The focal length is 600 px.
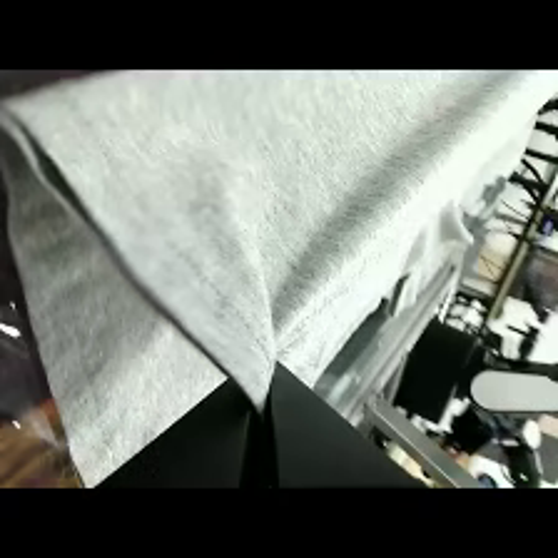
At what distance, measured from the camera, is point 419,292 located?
81.9cm

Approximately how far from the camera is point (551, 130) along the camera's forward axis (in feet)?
7.628

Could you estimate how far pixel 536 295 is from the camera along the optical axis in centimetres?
307.2

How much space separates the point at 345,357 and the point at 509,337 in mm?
2834

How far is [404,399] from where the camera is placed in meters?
0.839

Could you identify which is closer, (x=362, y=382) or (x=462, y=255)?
(x=362, y=382)

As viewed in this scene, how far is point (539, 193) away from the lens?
8.404 feet

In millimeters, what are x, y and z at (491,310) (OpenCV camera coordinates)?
(1167, 113, 3006)

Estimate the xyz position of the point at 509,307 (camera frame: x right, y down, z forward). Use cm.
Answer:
(133.8, 10.7, 320.3)

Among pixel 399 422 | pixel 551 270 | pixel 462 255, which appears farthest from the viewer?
pixel 551 270

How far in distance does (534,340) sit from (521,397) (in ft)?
8.510

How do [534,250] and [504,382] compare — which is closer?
[504,382]

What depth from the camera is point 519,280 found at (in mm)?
3090

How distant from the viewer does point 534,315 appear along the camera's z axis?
3.153m

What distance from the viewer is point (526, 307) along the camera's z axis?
3176mm

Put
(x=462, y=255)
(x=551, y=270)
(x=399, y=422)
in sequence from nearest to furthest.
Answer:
(x=399, y=422) < (x=462, y=255) < (x=551, y=270)

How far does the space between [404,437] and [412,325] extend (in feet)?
0.635

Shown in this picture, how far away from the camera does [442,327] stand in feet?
2.684

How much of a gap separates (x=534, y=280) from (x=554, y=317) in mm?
261

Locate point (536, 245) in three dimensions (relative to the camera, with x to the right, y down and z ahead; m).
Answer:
(1.352, -0.207, 2.917)

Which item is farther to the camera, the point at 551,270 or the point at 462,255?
the point at 551,270

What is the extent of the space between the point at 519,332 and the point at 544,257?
1.482ft

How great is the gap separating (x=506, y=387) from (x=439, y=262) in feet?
0.599
